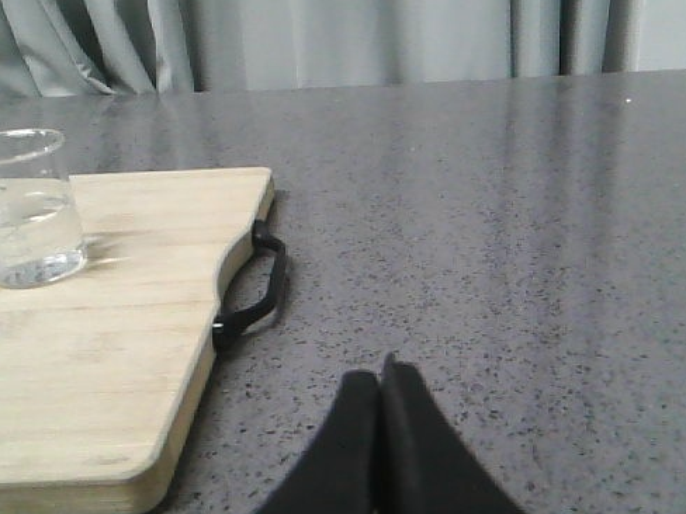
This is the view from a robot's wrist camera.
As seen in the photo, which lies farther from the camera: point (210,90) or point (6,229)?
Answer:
point (210,90)
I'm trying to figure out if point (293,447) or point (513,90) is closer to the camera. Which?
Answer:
point (293,447)
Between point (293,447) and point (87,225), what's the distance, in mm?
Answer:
207
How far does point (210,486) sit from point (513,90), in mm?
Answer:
549
